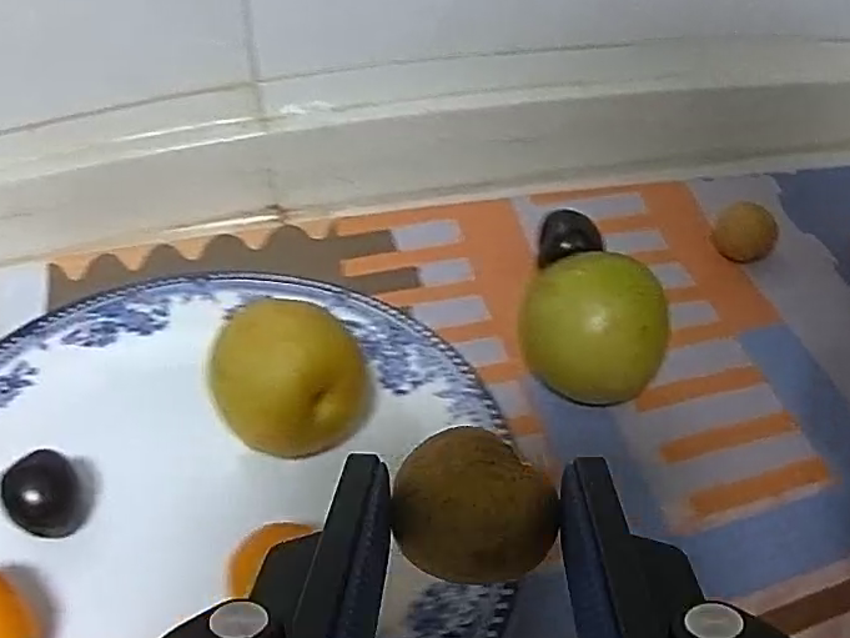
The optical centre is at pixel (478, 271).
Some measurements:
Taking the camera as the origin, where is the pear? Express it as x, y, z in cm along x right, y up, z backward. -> [-5.2, -2.5, -20.9]
